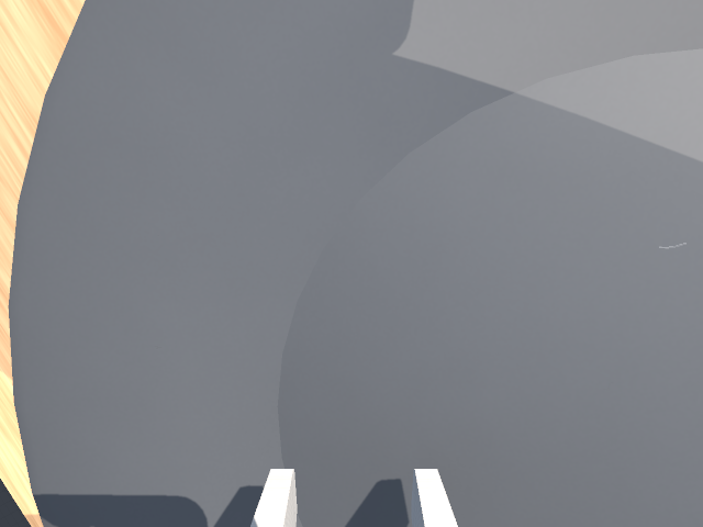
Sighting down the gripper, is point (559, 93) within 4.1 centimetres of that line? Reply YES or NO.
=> NO
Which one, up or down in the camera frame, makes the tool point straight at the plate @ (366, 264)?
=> up
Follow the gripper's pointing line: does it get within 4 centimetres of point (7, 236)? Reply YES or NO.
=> NO
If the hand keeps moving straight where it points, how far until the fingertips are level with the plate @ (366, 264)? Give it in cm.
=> 1.7 centimetres
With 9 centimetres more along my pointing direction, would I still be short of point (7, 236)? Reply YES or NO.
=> NO
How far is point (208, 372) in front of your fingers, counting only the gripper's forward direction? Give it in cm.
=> 1.7 centimetres
